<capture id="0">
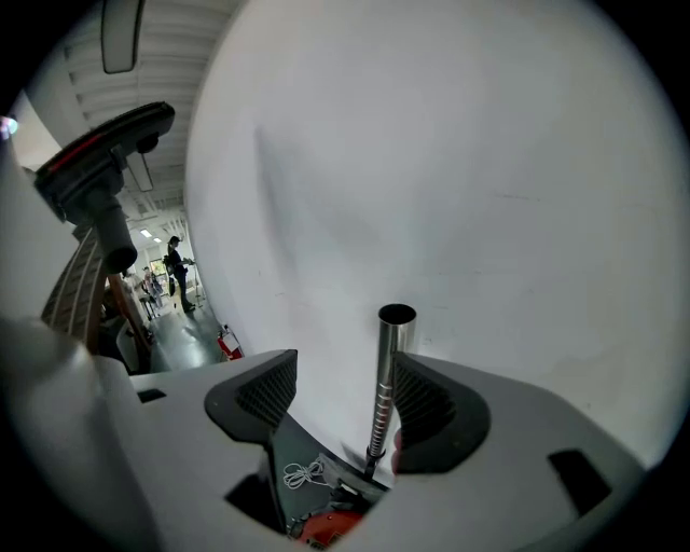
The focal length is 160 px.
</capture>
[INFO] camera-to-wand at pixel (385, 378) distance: 139 millimetres
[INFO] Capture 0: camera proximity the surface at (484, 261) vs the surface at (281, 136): the surface at (484, 261)
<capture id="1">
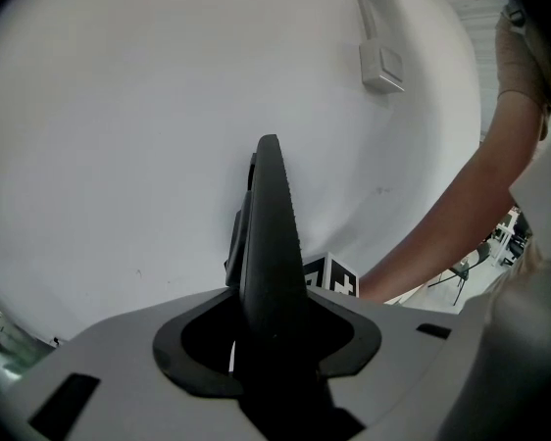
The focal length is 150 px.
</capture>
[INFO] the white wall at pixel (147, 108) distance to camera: 119 millimetres
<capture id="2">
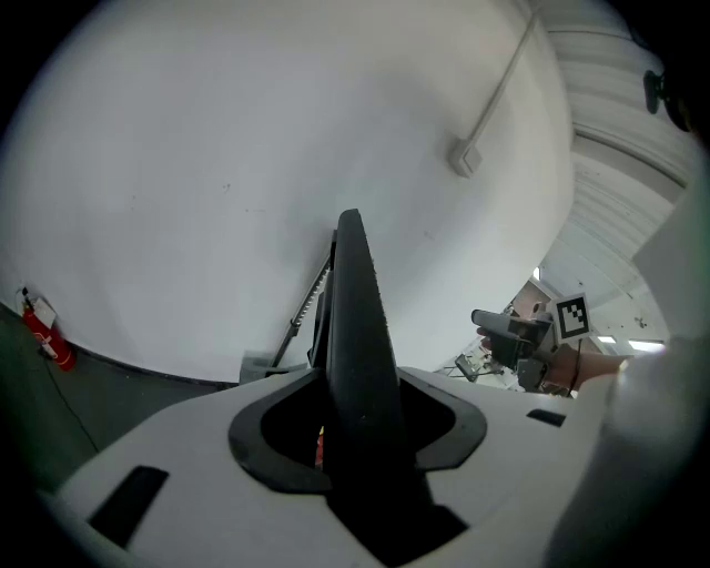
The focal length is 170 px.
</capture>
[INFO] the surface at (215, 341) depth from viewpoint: 505 millimetres
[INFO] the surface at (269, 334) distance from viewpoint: 579 millimetres
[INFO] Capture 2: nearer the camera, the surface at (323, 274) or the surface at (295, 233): the surface at (295, 233)
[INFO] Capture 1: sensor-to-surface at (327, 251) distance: 342 millimetres
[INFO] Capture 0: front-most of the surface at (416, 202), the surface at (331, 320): the surface at (416, 202)
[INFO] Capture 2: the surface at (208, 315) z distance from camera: 436 millimetres
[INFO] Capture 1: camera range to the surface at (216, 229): 228 millimetres
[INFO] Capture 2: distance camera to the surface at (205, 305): 415 millimetres
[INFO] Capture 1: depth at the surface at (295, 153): 212 millimetres
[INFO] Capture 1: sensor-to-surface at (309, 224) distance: 285 millimetres
